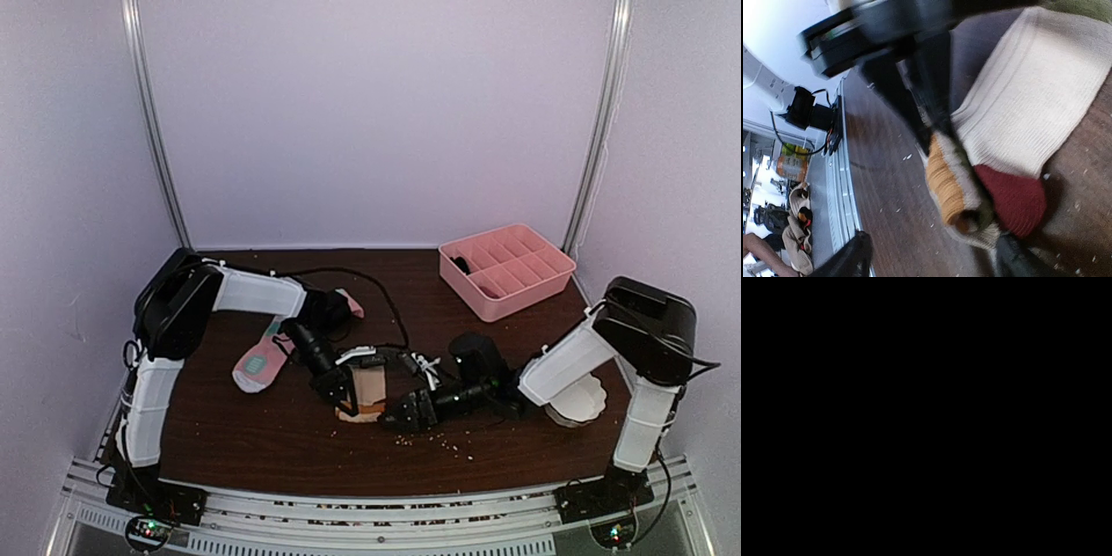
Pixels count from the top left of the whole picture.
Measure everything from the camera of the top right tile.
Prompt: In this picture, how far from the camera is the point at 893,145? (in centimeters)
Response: About 21.2 cm.

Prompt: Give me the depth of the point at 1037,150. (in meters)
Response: About 0.093 m.

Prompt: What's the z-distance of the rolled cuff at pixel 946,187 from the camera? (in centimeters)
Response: About 9.8 cm.

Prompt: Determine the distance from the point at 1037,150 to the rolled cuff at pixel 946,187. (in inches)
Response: About 2.1 in.

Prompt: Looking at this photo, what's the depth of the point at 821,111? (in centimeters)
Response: About 42.0 cm.

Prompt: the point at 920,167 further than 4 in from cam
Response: Yes.

